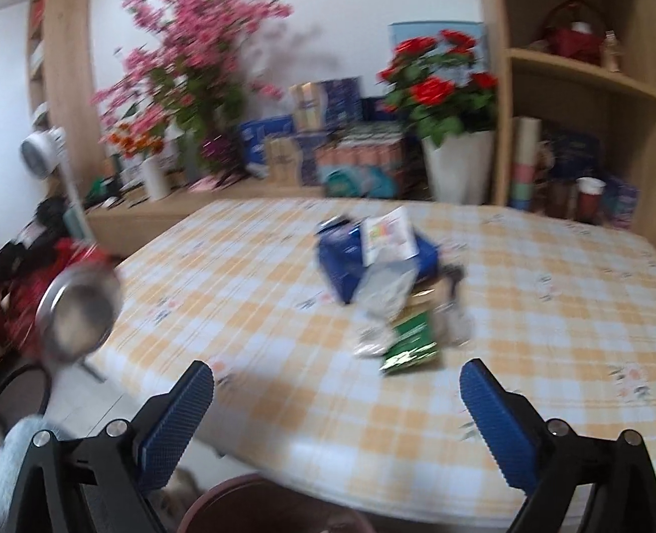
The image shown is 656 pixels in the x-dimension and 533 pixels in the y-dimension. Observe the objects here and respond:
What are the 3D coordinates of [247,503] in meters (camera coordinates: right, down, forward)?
(-0.125, 0.351, 0.350)

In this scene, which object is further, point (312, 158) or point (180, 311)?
point (312, 158)

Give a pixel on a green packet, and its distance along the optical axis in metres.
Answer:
(410, 348), 0.283 metres

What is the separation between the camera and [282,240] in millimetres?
571

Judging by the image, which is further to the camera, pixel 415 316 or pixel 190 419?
pixel 415 316

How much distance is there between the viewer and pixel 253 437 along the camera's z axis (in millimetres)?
242

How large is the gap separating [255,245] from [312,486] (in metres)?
0.438

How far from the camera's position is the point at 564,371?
0.777ft

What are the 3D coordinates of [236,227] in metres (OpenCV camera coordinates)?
(-0.201, -0.088, 0.660)

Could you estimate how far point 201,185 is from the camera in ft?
3.825

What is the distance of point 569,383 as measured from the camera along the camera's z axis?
223 mm

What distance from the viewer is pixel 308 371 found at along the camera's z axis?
300 mm

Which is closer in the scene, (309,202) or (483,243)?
(483,243)

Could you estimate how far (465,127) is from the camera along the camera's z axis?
0.548 meters

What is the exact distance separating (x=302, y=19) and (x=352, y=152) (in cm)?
64.7

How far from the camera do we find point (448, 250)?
47.0 centimetres

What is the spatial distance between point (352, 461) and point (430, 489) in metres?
0.068

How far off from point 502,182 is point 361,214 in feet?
1.036
